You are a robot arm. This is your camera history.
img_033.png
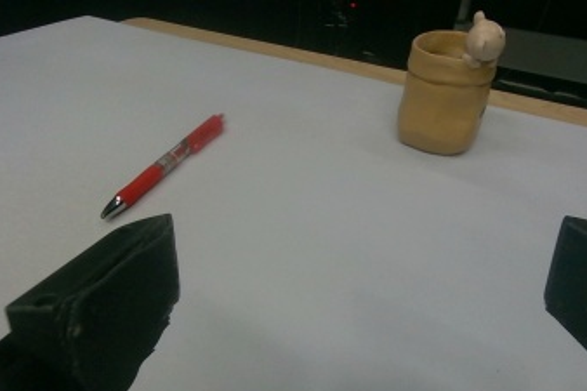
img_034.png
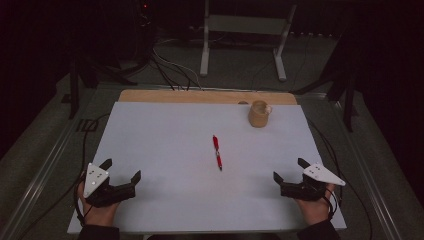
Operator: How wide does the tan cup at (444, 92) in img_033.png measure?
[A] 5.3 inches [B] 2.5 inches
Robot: B
